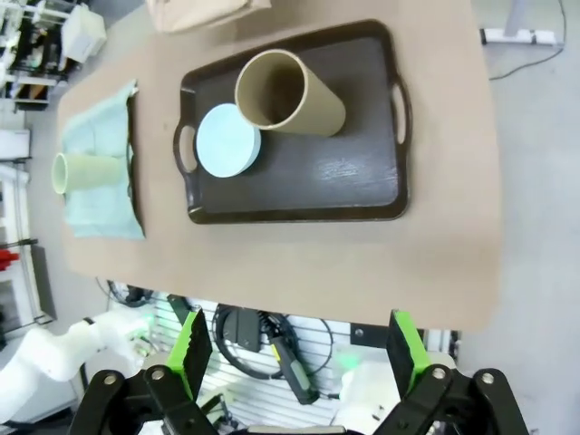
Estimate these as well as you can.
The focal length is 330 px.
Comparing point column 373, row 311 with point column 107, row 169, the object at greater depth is point column 107, row 169.
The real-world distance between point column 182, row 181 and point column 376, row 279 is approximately forty centimetres.
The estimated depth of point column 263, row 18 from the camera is forty-nine centimetres.
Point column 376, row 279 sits forty-seven centimetres from the camera.
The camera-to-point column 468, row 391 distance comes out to eight centimetres.
